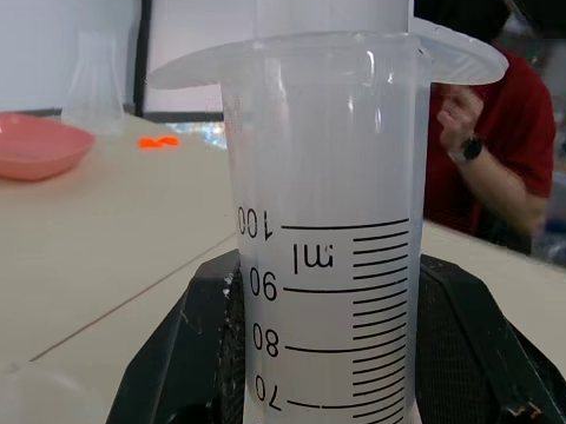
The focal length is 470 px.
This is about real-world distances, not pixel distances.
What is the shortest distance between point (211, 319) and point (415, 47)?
0.05m

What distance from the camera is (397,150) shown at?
0.07 metres

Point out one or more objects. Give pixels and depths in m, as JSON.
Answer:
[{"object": "syringe barrel", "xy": [327, 297], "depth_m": 0.075}]

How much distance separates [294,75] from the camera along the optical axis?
0.07 meters

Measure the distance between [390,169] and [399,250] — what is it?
0.044 feet

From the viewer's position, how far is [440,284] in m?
0.08

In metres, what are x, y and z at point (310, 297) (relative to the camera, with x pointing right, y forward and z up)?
(0.005, 0.076, -0.014)

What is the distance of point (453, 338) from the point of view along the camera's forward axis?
0.229 feet

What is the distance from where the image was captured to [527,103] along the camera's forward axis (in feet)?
2.89

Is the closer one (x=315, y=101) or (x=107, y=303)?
(x=315, y=101)

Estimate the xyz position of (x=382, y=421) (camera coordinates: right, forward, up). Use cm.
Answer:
(1.8, 8.2, -3.8)

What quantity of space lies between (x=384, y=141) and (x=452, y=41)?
23 mm

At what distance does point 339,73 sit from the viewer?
72 mm

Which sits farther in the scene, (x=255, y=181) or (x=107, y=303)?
(x=107, y=303)

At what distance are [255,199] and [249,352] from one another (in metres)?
0.03

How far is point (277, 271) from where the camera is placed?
78 millimetres

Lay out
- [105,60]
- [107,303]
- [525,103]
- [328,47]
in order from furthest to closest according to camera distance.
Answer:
[525,103], [105,60], [107,303], [328,47]

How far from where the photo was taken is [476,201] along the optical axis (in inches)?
36.71
